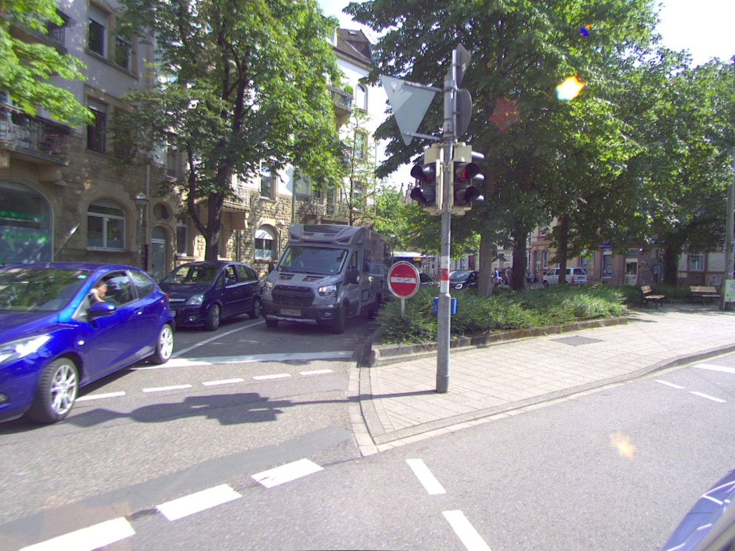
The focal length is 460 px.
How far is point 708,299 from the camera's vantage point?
22.6 metres

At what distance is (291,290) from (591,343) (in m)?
6.28

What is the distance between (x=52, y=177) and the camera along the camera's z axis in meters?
14.5

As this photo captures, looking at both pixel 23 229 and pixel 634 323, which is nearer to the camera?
pixel 634 323

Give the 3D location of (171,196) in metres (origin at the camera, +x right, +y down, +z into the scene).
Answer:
(-9.04, -3.49, 20.66)

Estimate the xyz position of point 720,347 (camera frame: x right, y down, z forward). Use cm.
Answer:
(716, 141, 957)

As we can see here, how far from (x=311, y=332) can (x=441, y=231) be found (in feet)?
17.6

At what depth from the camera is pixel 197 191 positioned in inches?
714

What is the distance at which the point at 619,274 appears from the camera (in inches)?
1719

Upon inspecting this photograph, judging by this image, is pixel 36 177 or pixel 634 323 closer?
pixel 634 323

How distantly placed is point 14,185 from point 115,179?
3.82m

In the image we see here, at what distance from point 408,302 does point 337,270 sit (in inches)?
101

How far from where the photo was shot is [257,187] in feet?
85.3

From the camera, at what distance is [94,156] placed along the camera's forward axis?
54.9ft

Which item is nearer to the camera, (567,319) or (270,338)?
(270,338)

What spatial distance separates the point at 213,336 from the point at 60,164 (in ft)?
33.0

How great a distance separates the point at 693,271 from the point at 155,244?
44.6 metres

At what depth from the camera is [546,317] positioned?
10740 millimetres

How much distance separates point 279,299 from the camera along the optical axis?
33.7 ft

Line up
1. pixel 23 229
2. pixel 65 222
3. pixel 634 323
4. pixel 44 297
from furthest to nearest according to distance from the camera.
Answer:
pixel 65 222, pixel 23 229, pixel 634 323, pixel 44 297

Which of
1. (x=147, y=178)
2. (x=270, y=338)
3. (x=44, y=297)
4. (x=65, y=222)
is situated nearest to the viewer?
(x=44, y=297)

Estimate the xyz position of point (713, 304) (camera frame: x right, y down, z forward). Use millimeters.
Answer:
(15306, 1232, 20789)

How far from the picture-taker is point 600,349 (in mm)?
8725
